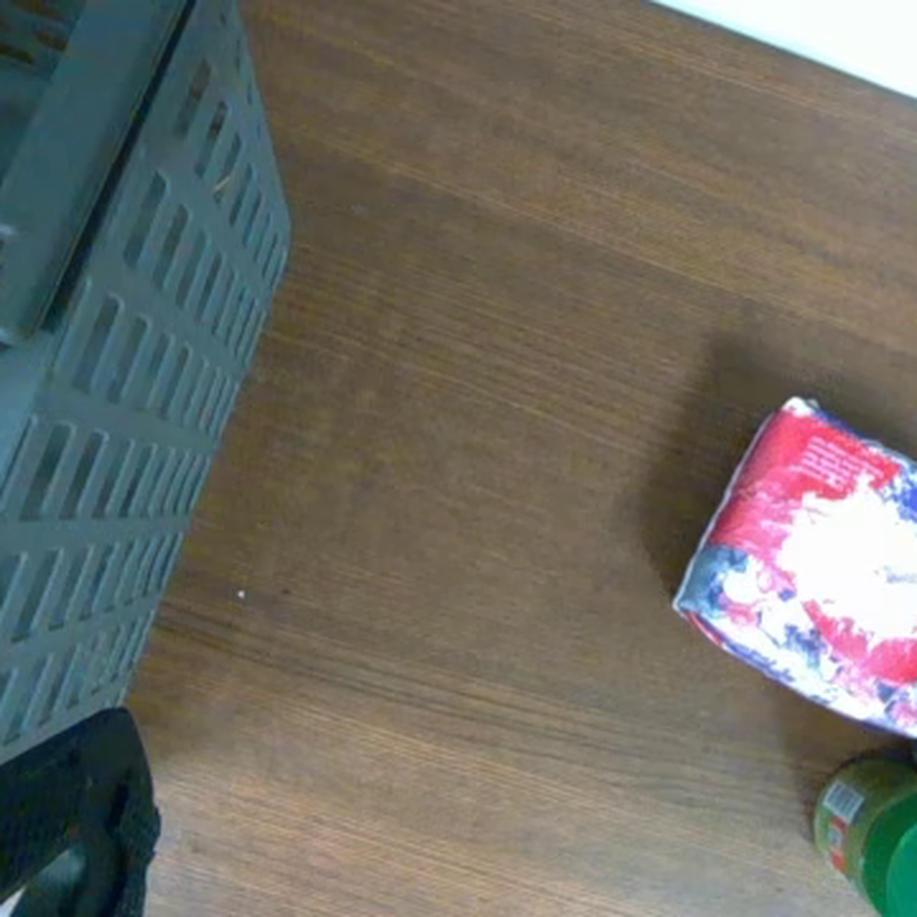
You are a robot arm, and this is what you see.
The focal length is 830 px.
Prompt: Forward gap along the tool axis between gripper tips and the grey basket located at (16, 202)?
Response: Still 114 millimetres.

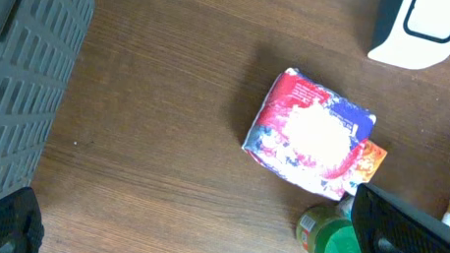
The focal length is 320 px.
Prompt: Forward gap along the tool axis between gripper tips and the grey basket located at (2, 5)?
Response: Still 99 millimetres.

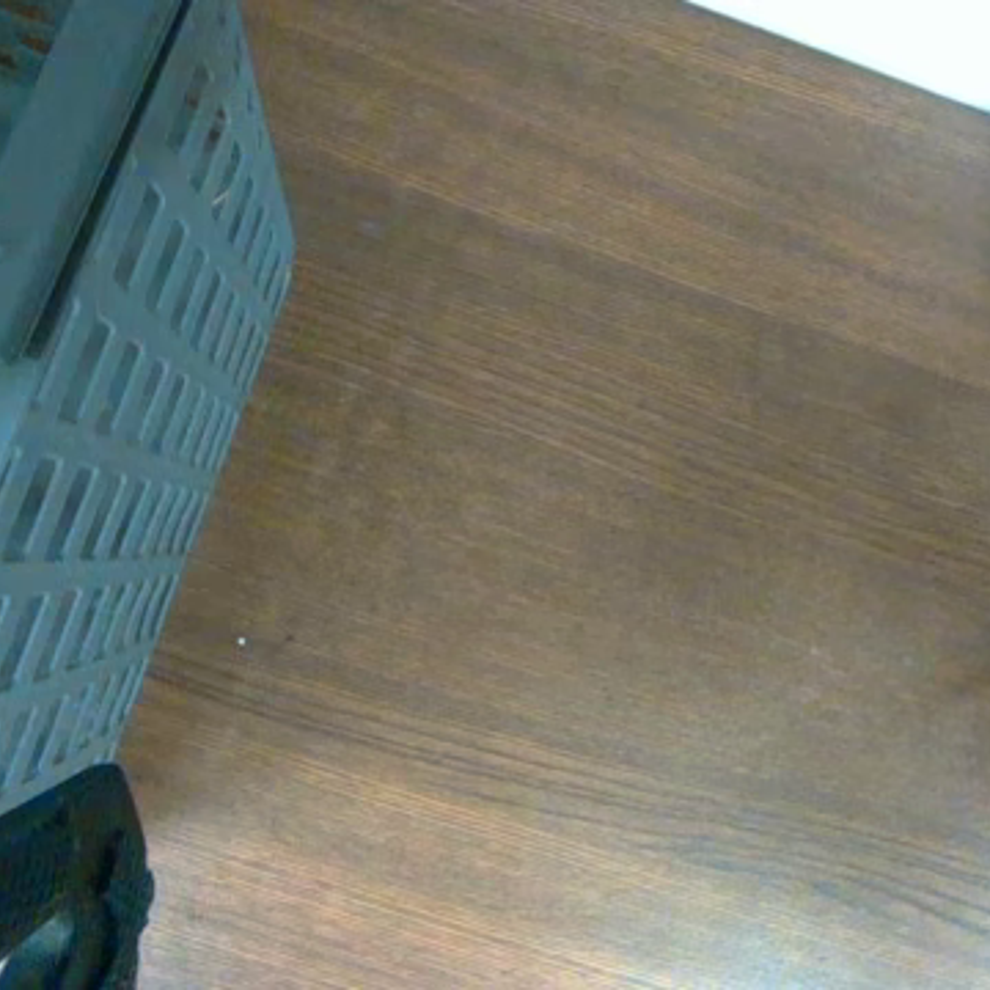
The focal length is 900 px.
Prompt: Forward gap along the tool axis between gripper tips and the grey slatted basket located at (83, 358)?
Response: Still 131 millimetres.

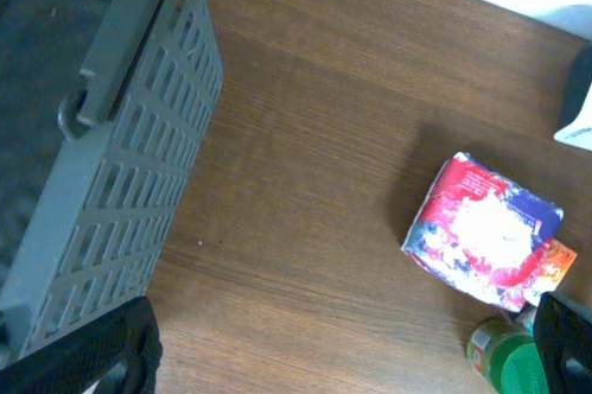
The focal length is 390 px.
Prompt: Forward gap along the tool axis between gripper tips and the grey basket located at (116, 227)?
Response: Still 133 millimetres.

